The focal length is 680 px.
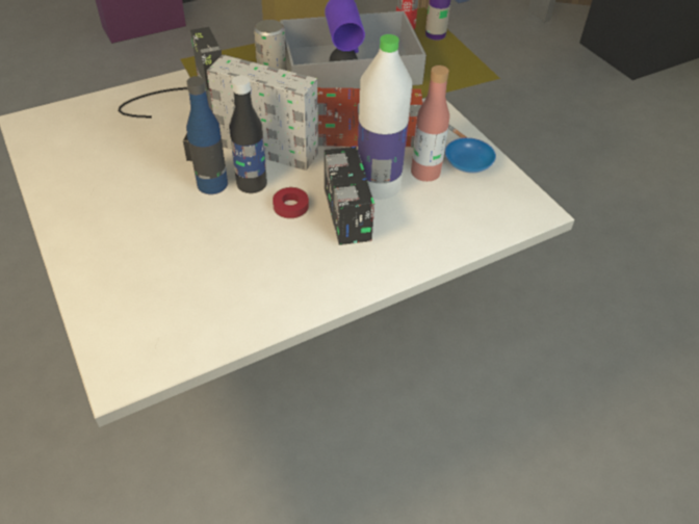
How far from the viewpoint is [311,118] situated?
1284 mm

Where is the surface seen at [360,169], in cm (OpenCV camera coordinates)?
(1.9, -16.4, 120.6)

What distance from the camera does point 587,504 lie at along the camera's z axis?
1785 mm

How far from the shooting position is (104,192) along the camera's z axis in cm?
129.0

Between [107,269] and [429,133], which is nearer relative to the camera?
[107,269]

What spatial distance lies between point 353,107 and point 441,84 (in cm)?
30.1

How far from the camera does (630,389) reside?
2.02 m

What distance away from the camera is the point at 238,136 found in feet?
3.94

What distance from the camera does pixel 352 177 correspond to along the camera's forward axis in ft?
3.91

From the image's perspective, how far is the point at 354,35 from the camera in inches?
59.89

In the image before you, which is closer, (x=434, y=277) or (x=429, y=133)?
(x=434, y=277)

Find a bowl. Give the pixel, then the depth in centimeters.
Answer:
(470,155), 138.7 centimeters

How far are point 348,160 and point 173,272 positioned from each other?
0.37 meters

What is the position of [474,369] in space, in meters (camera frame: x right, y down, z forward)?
(0.381, 0.327, 2.058)

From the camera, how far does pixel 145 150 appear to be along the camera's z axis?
137.8cm

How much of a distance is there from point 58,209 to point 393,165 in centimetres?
62.6

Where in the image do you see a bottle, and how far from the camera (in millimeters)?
(247,139), 1203 millimeters

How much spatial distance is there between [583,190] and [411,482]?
139.4 cm
